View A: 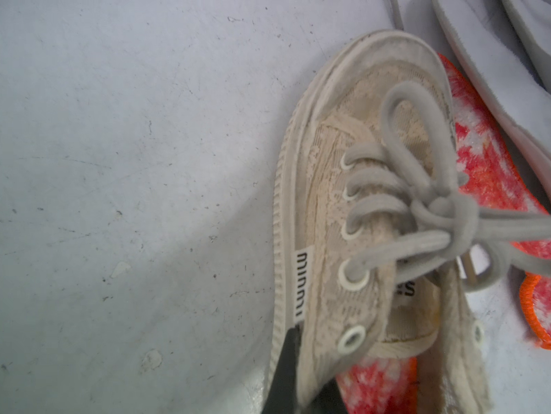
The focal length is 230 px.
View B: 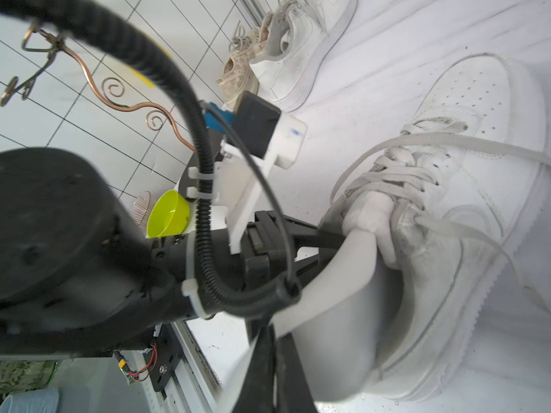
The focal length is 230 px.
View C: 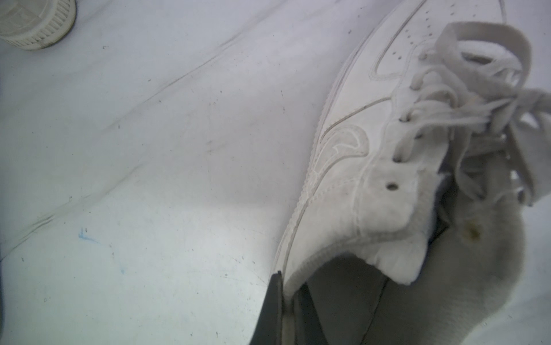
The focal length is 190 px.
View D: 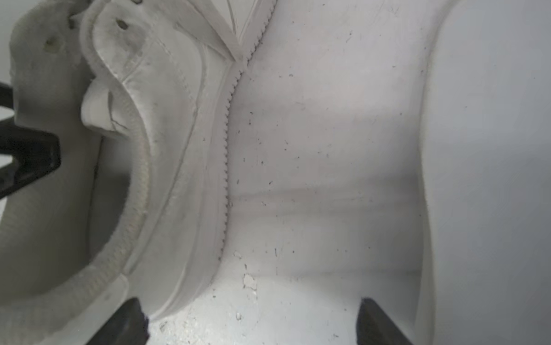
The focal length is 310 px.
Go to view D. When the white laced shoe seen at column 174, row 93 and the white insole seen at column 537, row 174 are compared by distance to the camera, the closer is the white laced shoe.
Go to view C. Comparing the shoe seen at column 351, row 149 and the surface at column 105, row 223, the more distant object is the surface at column 105, row 223.
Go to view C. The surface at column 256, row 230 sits 17 cm from the camera.
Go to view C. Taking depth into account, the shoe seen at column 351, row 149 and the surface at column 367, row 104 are 3 cm apart.
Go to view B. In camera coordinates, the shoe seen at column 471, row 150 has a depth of 16 cm.
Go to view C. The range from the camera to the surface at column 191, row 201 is 18 cm.
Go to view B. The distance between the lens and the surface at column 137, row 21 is 53 cm.
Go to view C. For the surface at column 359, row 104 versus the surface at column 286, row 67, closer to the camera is the surface at column 359, row 104.
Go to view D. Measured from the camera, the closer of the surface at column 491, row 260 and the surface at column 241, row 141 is the surface at column 491, row 260.
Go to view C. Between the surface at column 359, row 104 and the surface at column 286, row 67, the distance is 10 cm.
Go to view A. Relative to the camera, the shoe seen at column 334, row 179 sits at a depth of 9 cm.
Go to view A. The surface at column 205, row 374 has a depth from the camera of 13 cm.
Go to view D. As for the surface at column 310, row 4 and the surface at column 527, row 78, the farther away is the surface at column 310, row 4.
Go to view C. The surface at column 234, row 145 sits 17 cm from the camera.
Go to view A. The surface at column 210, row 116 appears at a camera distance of 14 cm.
